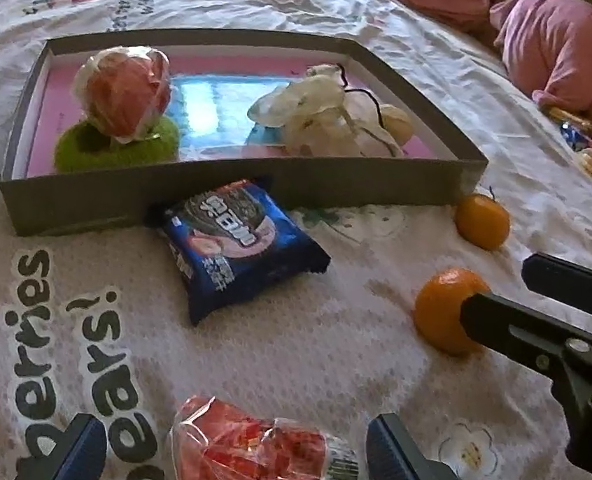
Now find how far the spot at pixel (579, 276) is from the spot at pixel (33, 318).
[A] 14.7 centimeters
[B] 40.4 centimeters
[C] 24.3 centimeters
Answer: C
How far into the scene is the spot at pixel (4, 263), counting from the camera?
[A] 17.7 centimeters
[B] 38.7 centimeters
Answer: A
Give me the depth of the spot at pixel (469, 439).
[A] 11.1 centimeters
[B] 24.9 centimeters
[C] 16.6 centimeters
Answer: C
